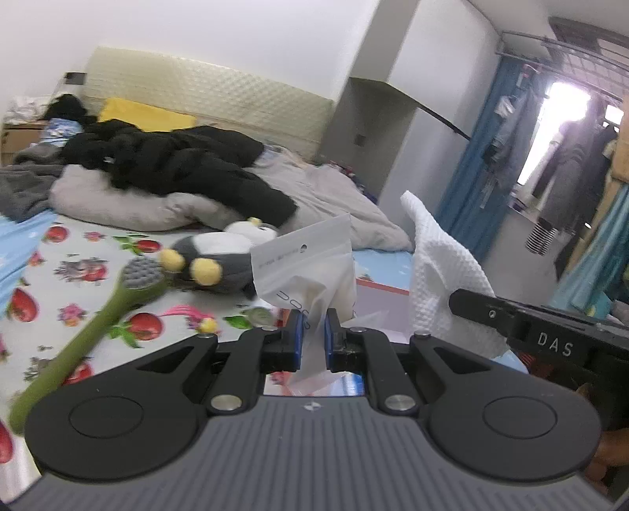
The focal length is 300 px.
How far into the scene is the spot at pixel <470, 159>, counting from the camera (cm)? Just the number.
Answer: 225.2
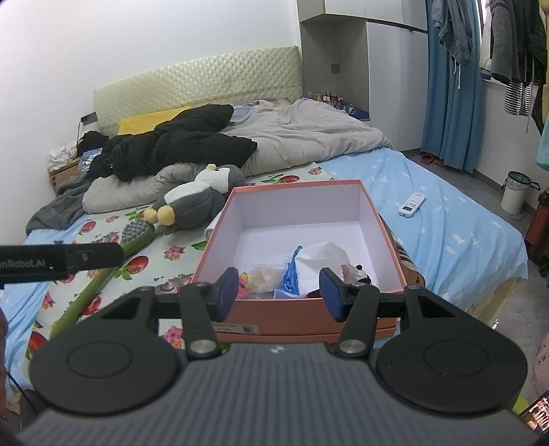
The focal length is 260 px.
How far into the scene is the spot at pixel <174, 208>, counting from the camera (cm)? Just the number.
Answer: 58.2
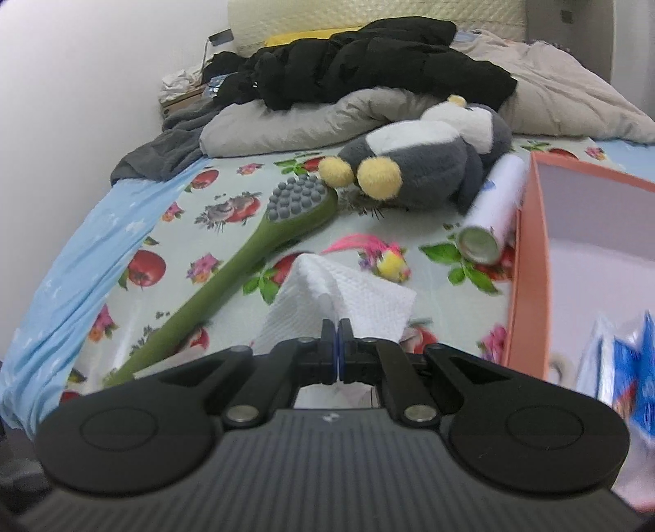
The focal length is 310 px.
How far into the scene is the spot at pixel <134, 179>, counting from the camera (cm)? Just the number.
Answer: 74.8
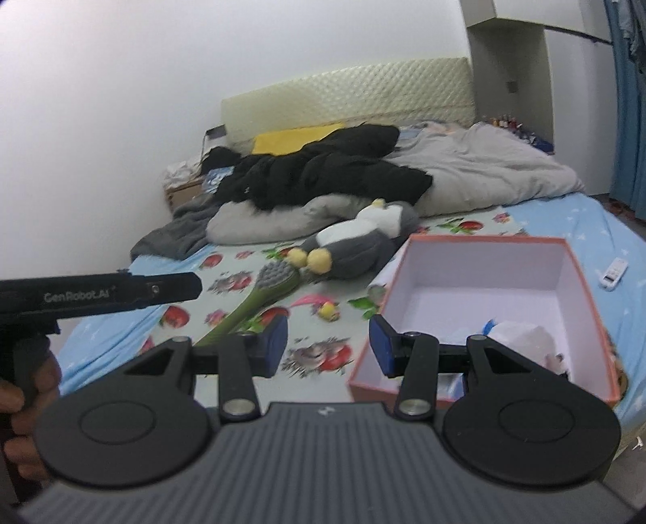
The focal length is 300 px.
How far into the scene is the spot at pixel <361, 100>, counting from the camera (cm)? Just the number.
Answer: 185.7
